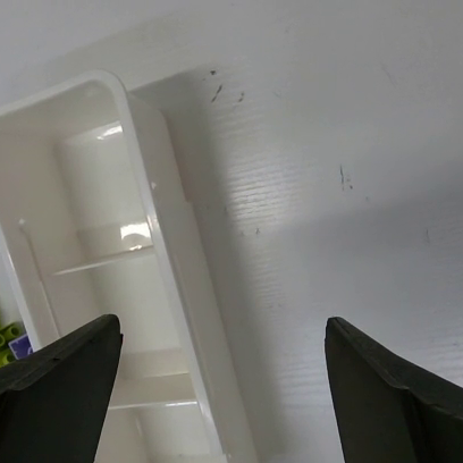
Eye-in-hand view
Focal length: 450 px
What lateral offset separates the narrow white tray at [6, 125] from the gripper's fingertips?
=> 118 millimetres left
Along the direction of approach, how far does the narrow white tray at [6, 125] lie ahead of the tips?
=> 127 millimetres
